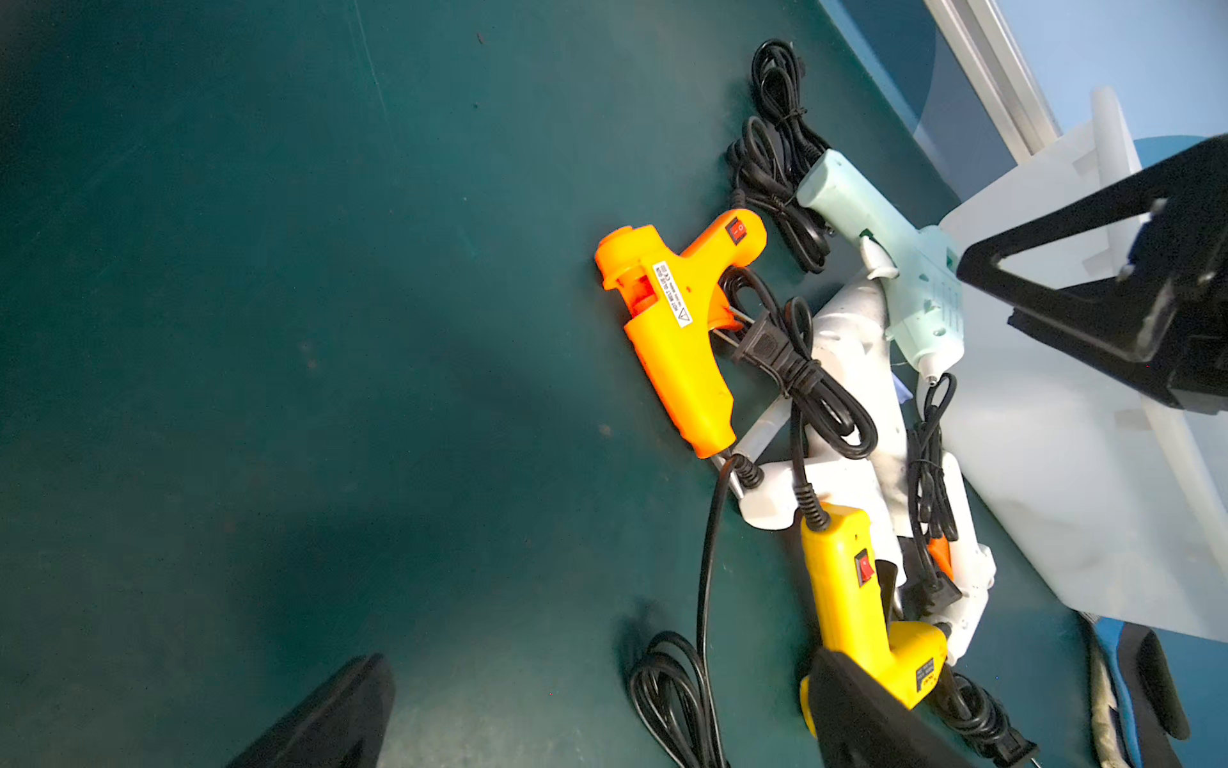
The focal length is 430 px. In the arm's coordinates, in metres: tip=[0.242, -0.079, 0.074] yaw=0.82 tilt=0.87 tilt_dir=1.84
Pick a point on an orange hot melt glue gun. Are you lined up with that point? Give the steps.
Orange hot melt glue gun: pixel (667, 286)
Where the gripper would land, going straight down: (512, 604)
Error right in the picture ≈ 0.051 m
Error up in the picture ≈ 0.113 m
Picture right, in the arm's axes = (cos(yaw), sin(yaw)) = (cos(0.82), sin(0.82)) = (0.682, 0.731)
Picture up, in the arm's axes = (-sin(yaw), cos(yaw)) = (-0.731, 0.682)
Move = error right × picture right + error up × picture up = 0.051 × (0.682, 0.731) + 0.113 × (-0.731, 0.682) = (-0.048, 0.114) m
New position = tip + move = (0.242, -0.079) + (-0.048, 0.114) = (0.194, 0.035) m
Length of the move = √((-0.048)² + 0.114²) = 0.124 m
Lined up (within 0.02 m)? 0.124 ≥ 0.02, so no
